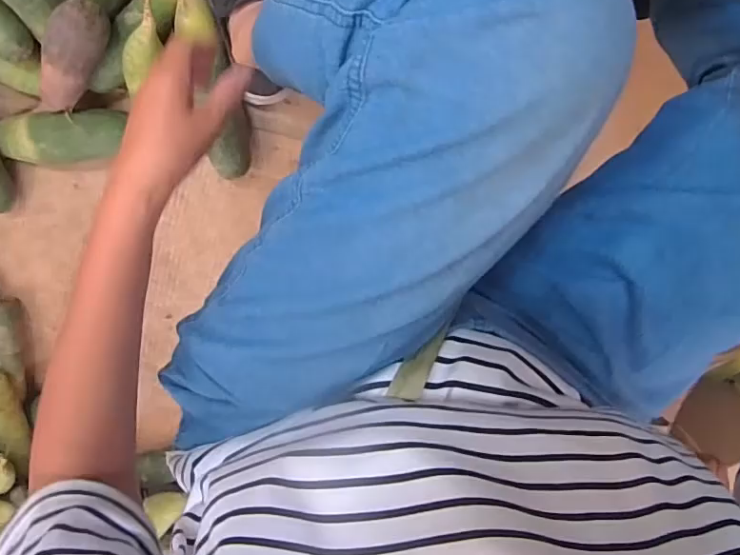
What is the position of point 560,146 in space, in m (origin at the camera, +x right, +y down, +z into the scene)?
(0.080, -0.052, 0.232)

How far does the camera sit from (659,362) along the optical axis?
0.39 metres

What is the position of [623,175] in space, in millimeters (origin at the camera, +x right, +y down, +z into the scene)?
(198, -73, 423)

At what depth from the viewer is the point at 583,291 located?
41.9 centimetres

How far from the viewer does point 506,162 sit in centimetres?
23.0

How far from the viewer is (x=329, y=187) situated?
28.4 cm

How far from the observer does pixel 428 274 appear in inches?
10.60

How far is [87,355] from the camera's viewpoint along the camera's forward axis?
32.2 centimetres

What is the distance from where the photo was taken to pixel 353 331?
303mm

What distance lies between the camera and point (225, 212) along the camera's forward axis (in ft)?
2.20

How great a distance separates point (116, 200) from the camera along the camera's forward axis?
1.088 ft
